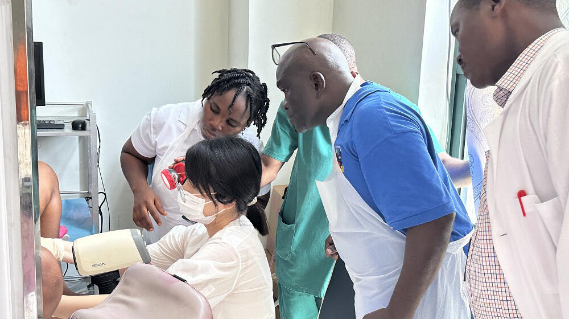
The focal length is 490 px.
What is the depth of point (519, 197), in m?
0.729
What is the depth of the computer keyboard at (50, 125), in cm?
253.9
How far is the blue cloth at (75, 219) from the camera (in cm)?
248.0
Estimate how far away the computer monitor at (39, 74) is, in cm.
236.7
